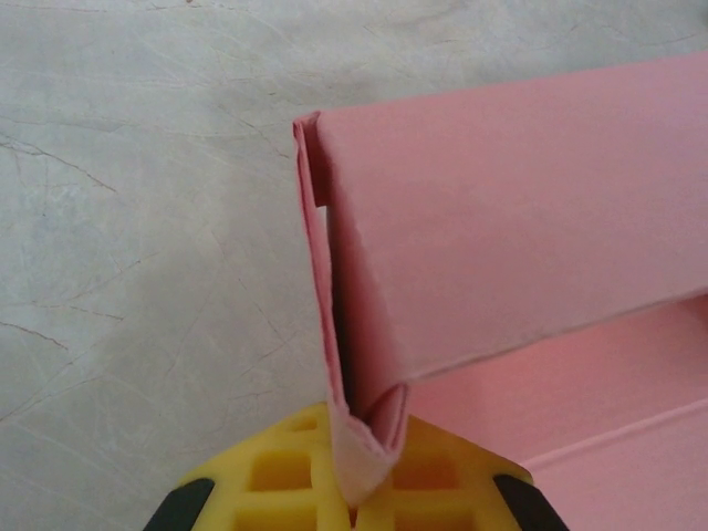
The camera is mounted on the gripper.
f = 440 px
Tell me if pixel (279, 196) is farther away than pixel (478, 482).
Yes.
the depth at pixel (502, 250)?
Roughly 3.0 inches from the viewpoint.
How far is pixel (47, 492) from where the picture was taken?
Its depth is about 4.6 inches.
How far does the camera sit from pixel (656, 53)?
Somewhere near 8.9 inches.
From this vantage point, how far off is pixel (585, 259)?
About 3.0 inches.
I want to know how far pixel (604, 318) is from the camera.
Close to 2.7 inches.
If I drew a straight line from pixel (502, 250) to pixel (279, 196), how long would it be?
roughly 4.0 inches
